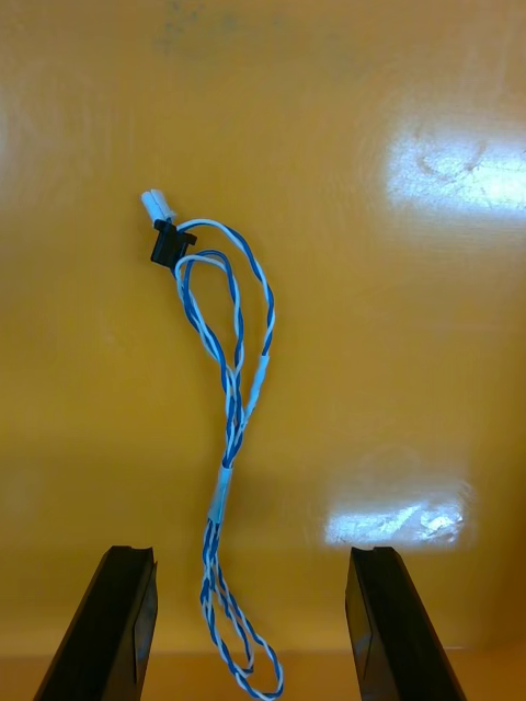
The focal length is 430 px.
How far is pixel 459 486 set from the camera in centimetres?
15.0

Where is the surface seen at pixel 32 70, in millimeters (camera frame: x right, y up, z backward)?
(-55, 69, -105)

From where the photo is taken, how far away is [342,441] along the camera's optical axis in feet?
0.464

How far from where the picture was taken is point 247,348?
0.130 m

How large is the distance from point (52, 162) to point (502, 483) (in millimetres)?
175

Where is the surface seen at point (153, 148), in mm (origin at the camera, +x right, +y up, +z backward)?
(-26, 53, -112)

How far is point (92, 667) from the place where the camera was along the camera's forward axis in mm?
73

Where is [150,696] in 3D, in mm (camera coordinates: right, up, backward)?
(-36, -123, -152)

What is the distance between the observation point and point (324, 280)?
12.6 centimetres

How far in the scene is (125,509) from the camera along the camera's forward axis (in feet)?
0.467

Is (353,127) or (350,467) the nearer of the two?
(353,127)

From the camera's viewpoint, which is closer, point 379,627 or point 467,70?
point 379,627

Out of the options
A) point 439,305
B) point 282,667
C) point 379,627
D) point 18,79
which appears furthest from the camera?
point 282,667

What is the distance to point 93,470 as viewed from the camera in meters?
0.137

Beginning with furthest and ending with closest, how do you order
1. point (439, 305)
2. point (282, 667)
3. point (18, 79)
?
point (282, 667) → point (439, 305) → point (18, 79)

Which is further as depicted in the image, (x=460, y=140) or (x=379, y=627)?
(x=460, y=140)

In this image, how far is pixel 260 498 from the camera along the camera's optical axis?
0.145 m

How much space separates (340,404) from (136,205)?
3.32 inches

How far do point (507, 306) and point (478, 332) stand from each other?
12 millimetres

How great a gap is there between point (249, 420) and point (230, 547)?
0.161ft

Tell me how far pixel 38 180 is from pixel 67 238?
0.016 metres

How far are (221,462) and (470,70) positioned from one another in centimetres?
13.2

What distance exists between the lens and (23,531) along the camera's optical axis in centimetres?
14.2
